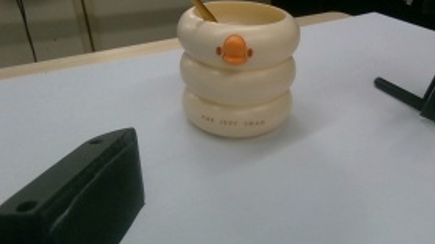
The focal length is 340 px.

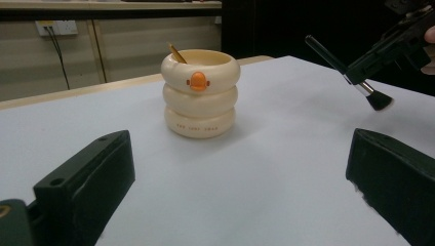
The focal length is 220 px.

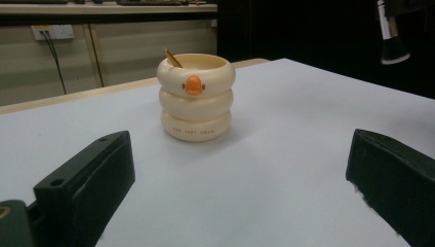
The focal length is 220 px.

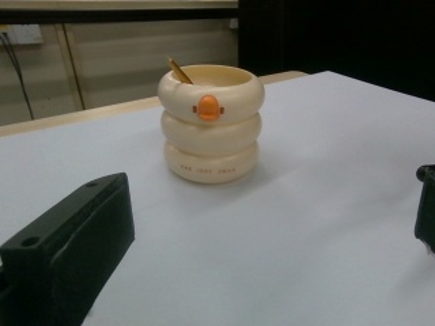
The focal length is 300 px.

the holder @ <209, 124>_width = 3.8 inches
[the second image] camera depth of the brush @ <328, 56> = 12.1 inches
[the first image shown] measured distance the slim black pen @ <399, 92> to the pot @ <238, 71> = 8.0 inches
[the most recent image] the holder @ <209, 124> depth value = 10.2 inches
